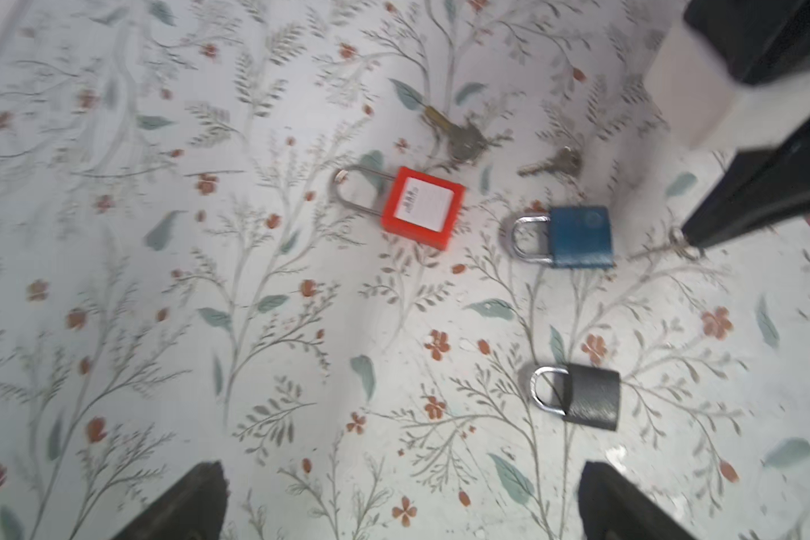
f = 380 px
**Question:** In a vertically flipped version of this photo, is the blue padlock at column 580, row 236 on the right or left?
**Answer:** right

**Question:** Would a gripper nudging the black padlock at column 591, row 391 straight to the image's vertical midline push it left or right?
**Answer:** left

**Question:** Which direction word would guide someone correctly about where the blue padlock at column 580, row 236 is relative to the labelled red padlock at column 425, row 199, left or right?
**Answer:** right

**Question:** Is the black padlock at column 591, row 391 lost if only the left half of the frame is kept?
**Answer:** yes

